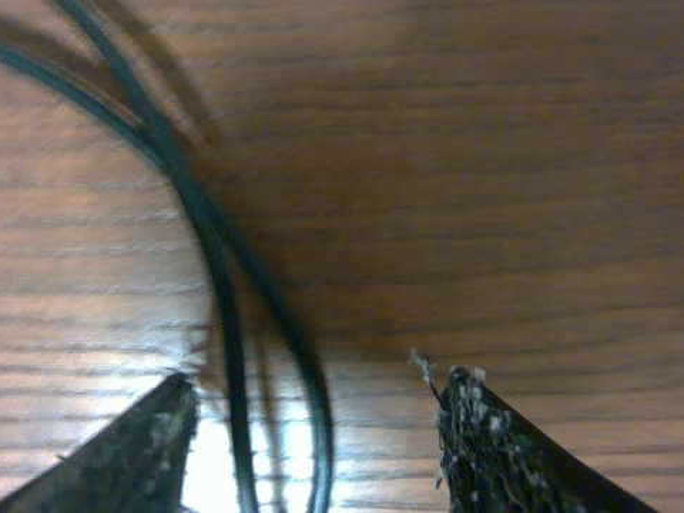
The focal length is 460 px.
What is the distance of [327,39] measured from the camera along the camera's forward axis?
0.099m

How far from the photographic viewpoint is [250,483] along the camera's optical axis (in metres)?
0.110

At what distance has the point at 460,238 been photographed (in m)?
0.106

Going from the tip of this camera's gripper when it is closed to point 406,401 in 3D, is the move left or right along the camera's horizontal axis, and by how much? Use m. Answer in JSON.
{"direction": "right", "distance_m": 0.022}

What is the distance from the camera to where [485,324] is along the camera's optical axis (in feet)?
0.355

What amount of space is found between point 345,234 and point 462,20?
52 millimetres

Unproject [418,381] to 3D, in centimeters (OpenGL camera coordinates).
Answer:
(1.8, -2.9, -10.9)

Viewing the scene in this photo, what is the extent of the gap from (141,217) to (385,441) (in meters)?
0.077

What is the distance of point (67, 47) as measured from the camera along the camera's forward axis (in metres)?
0.096

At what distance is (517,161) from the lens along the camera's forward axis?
0.104 metres

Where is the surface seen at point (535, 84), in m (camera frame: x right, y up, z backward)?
(0.042, 0.037, -0.102)

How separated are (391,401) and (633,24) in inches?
3.85

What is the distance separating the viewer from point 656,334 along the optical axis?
0.111m

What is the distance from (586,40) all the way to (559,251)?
46 millimetres

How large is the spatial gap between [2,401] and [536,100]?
0.141 meters

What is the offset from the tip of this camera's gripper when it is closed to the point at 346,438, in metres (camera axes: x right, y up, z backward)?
(0.008, -0.009, -0.015)

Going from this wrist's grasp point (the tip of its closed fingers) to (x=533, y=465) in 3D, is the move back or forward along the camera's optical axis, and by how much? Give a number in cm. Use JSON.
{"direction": "back", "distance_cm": 3.2}

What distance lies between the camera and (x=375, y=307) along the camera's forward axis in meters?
0.106

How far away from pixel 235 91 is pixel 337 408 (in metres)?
0.075

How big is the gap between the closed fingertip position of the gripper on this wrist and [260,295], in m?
0.030

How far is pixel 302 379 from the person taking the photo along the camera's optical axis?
4.23 inches

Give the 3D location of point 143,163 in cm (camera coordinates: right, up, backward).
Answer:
(-4.4, 2.1, -10.0)
